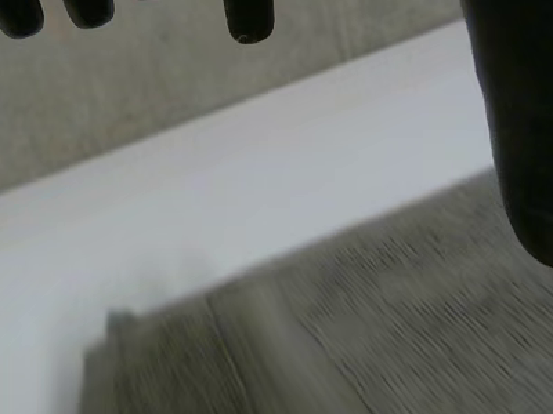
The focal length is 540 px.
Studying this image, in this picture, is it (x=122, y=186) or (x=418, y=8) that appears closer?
(x=122, y=186)

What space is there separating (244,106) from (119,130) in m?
0.143

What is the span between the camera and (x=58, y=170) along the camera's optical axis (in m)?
0.591

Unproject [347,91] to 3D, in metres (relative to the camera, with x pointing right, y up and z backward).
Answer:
(0.074, 0.121, -0.565)

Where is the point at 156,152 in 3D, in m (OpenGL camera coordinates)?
(-0.124, 0.057, -0.556)

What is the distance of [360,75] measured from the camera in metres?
0.605

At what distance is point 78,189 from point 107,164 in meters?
0.048

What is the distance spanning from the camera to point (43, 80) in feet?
1.810

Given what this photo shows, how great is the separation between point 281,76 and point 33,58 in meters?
0.277

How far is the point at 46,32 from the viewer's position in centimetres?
53.4

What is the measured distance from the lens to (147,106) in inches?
23.60

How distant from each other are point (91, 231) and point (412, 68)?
371 millimetres

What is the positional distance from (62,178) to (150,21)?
19.4cm

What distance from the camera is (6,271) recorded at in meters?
0.413

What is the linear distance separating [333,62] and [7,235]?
41.4 cm

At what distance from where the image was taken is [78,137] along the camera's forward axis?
585 mm

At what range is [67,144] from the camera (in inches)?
22.99

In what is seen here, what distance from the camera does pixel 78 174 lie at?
0.563m

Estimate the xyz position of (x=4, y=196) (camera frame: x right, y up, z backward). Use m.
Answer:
(-0.290, 0.011, -0.563)
